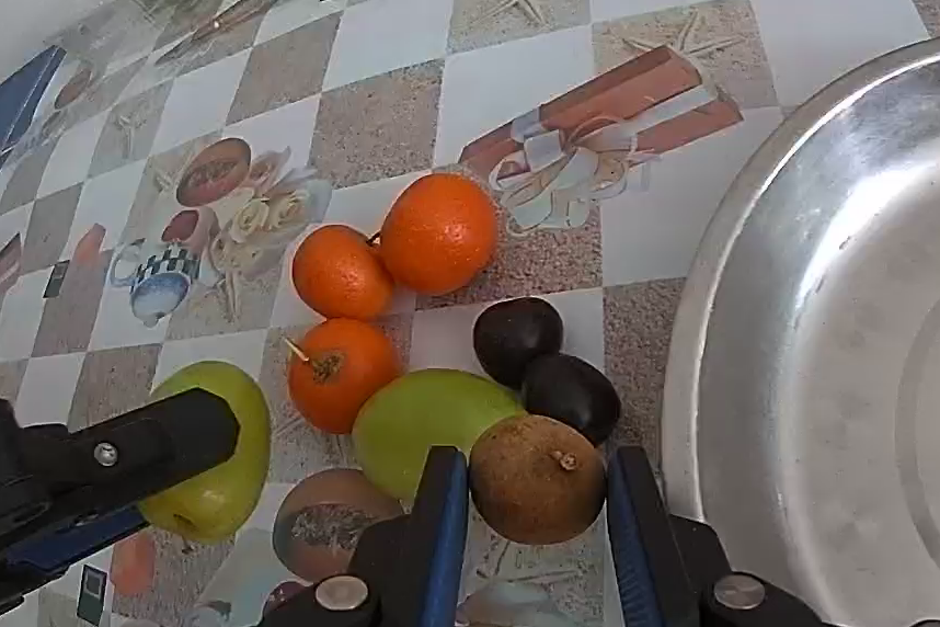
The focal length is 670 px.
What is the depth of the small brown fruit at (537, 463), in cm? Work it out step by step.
Real size ~ 2.4 cm
Opposite edges: (537, 415), (537, 544)
Size in the image = 544 - 415 = 129 px
Distance from the camera = focal length * real size / size in the image = 670 * 2.4 / 129 = 12.5 cm
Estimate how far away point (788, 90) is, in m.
0.21
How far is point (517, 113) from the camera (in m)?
0.25
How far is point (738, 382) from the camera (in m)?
0.16
